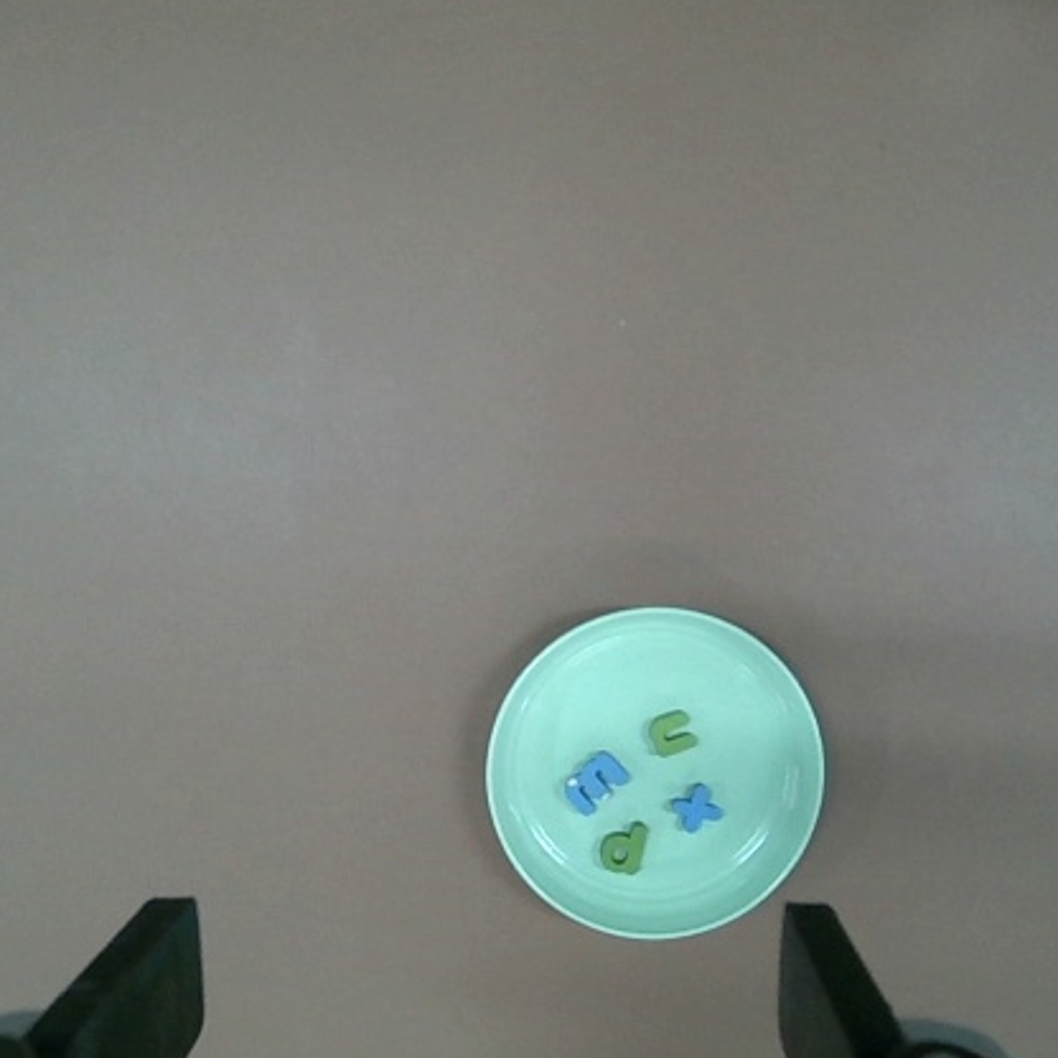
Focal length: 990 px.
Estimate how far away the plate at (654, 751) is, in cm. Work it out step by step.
Physical size ≈ 20.0 cm
Edges: (487, 773), (822, 773)
Apparent size = 822 - 487 = 335 px
Depth = focal length · physical size / apparent size = 990 · 20.0 / 335 = 59.1 cm
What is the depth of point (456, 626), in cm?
60.2
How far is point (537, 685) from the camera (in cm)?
59.2
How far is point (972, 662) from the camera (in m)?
0.612
